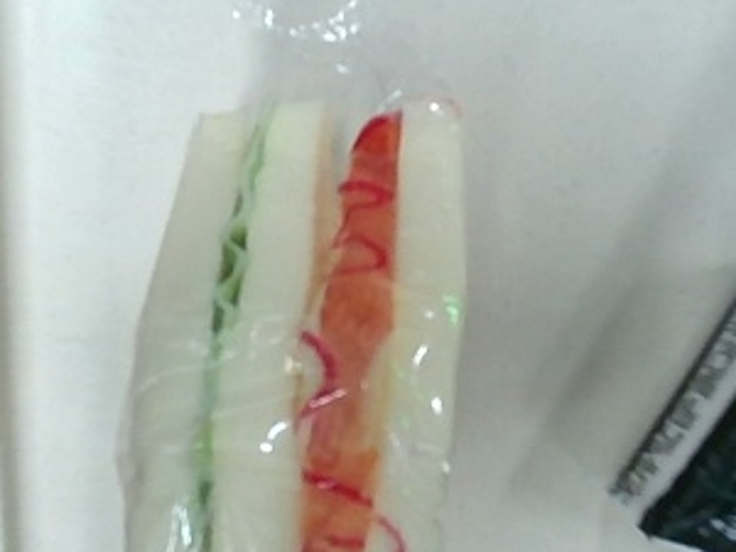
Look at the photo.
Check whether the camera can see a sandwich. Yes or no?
Yes.
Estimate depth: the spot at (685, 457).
236 millimeters.
